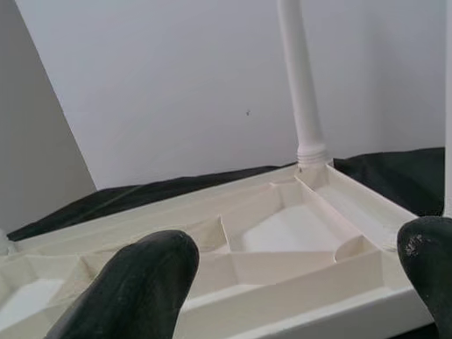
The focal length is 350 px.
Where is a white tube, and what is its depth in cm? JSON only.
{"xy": [312, 153], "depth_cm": 48.1}
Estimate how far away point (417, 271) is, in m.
0.093
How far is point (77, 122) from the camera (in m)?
0.827
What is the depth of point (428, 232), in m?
0.087
